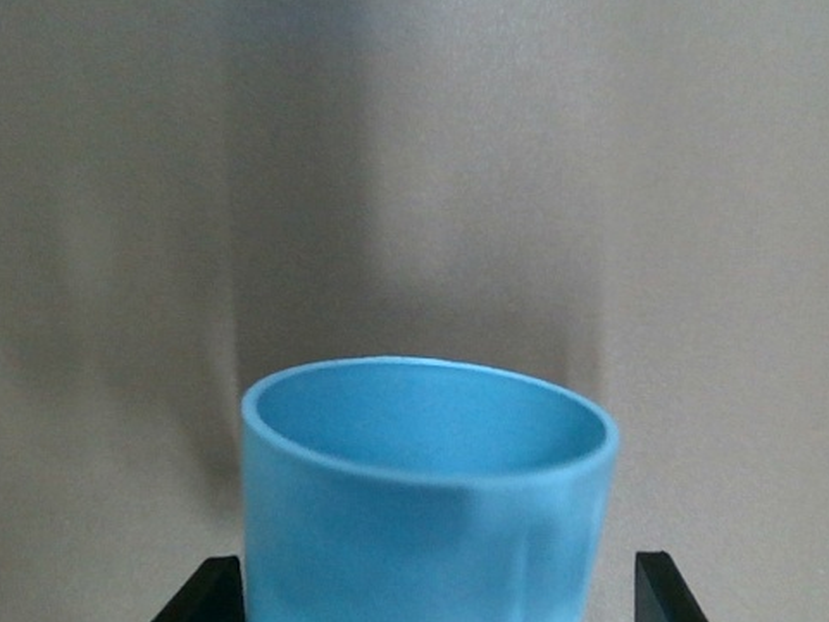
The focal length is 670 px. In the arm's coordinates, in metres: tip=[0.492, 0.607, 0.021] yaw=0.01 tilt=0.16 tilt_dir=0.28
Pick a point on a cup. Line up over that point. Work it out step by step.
Cup: at (424, 495)
Where the gripper would land: (441, 569)
Gap right in the picture ≈ -0.008 m
Gap up in the picture ≈ 0.037 m
Picture right, in the arm's axes = (cos(yaw), sin(yaw)) = (cos(0.01), sin(0.01)) = (1.000, 0.010)
Picture up, in the arm's axes = (-sin(yaw), cos(yaw)) = (-0.010, 1.000)
Move = gap right × picture right + gap up × picture up = -0.008 × (1.000, 0.010) + 0.037 × (-0.010, 1.000) = (-0.008, 0.037) m
Target = tip + move = (0.492, 0.607) + (-0.008, 0.037) = (0.484, 0.644) m
Length of the move = √((-0.008)² + 0.037²) = 0.038 m
Already lined up (within 0.02 m)? 0.038 ≥ 0.02, so no
